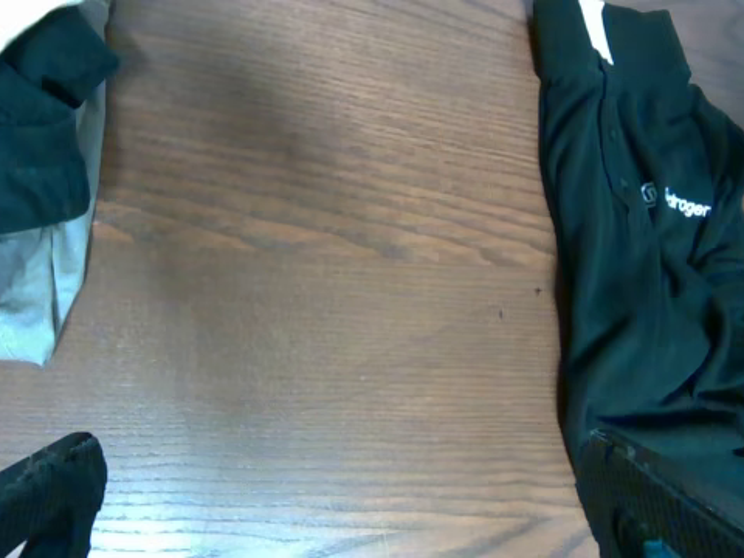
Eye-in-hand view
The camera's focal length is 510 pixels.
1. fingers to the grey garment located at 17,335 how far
approximately 236 mm
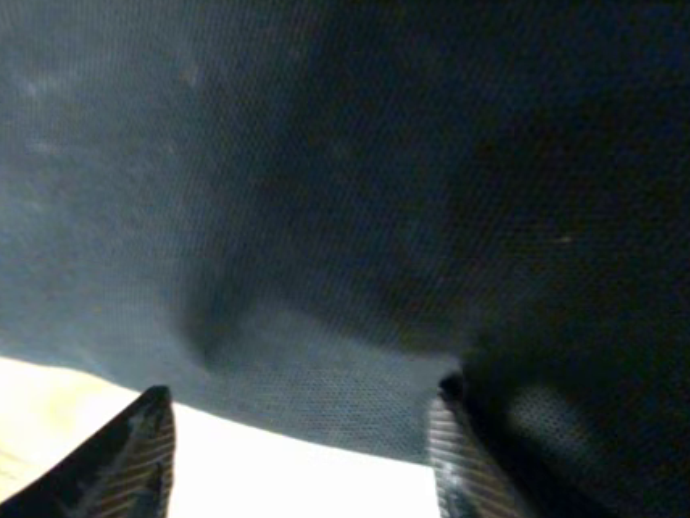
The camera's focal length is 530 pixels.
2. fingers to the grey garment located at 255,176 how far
approximately 47 mm
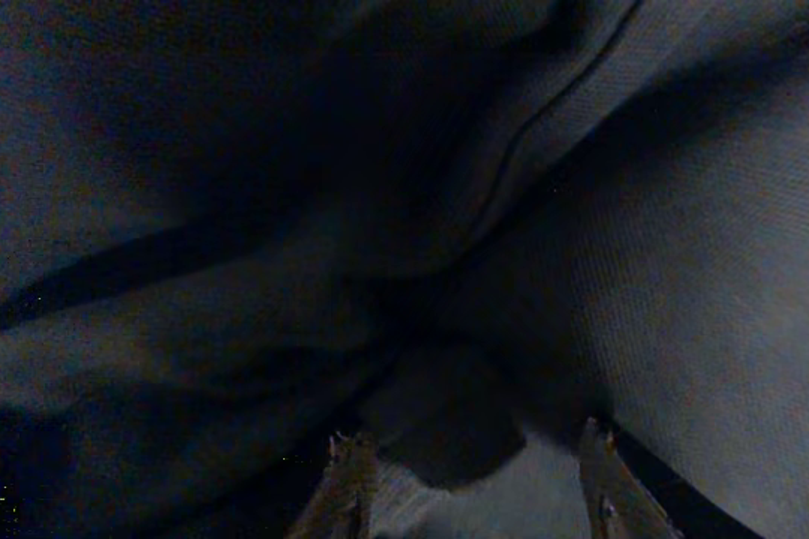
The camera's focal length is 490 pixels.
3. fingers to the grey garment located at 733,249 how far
approximately 60 mm
